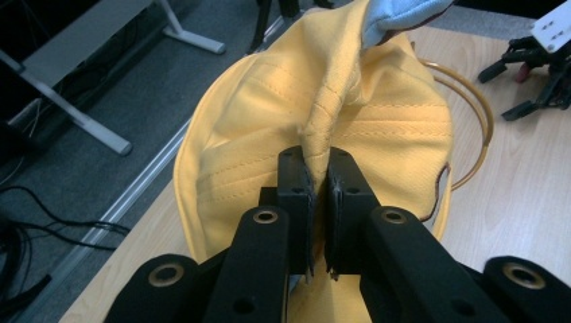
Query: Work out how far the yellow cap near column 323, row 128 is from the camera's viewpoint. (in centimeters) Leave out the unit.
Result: 9.5
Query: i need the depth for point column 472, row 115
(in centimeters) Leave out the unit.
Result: 47.6
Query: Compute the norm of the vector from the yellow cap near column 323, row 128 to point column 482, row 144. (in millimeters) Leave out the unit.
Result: 438
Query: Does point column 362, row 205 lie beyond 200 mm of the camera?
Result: No
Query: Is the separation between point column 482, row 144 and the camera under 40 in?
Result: Yes
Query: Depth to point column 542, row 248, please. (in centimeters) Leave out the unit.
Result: 36.1
